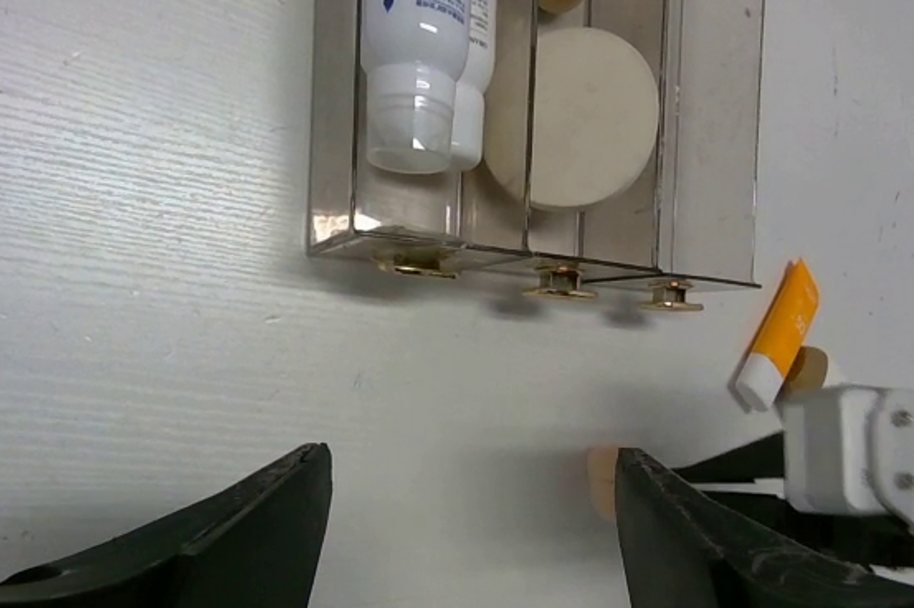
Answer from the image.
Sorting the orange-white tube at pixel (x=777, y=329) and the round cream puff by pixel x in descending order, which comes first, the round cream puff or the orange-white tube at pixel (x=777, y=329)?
the orange-white tube
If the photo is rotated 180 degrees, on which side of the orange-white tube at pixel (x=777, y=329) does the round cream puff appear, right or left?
right
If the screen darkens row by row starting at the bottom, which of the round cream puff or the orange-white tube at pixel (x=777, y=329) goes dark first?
the orange-white tube
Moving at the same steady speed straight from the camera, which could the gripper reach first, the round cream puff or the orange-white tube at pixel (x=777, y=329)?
the round cream puff
